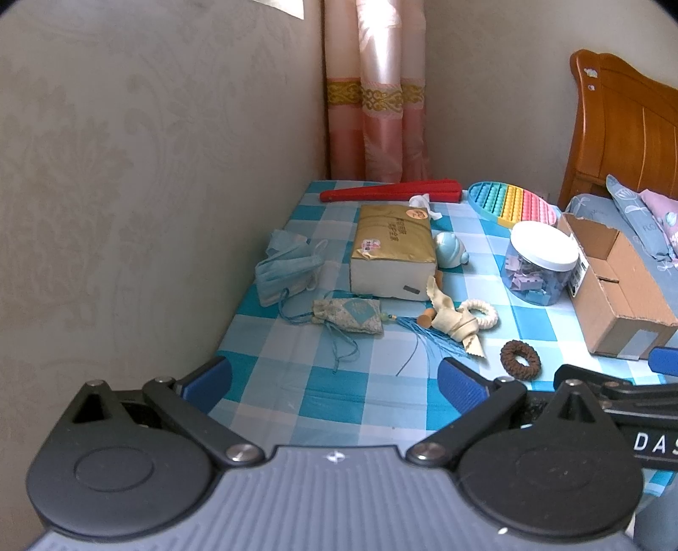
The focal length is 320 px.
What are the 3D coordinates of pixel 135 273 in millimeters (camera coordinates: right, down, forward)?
(-148, -8, 199)

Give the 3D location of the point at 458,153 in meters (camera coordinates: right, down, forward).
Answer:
(0.515, -0.550, 1.176)

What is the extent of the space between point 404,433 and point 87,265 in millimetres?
272

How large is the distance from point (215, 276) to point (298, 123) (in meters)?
0.366

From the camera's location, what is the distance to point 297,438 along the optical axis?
0.806ft

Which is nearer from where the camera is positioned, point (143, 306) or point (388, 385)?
point (143, 306)

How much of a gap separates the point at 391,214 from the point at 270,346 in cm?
22.9

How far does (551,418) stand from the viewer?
63mm

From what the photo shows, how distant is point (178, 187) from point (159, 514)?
257 mm

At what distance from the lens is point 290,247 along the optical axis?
0.418 m

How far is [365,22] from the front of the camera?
1.605ft

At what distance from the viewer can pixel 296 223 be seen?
1.734 feet

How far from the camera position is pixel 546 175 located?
1.121 metres

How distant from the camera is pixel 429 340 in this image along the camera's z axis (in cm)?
32.5

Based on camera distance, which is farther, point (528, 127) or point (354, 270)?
point (528, 127)

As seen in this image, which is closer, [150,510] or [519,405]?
[150,510]

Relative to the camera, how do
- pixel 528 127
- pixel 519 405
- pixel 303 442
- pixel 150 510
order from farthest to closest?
pixel 528 127 → pixel 303 442 → pixel 519 405 → pixel 150 510

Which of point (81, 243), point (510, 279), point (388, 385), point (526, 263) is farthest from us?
point (510, 279)

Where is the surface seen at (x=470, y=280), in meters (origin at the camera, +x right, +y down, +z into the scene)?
(0.181, -0.005, 0.397)

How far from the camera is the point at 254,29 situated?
292mm

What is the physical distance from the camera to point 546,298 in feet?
1.132

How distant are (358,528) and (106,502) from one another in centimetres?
4.6

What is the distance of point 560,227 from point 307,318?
0.405m
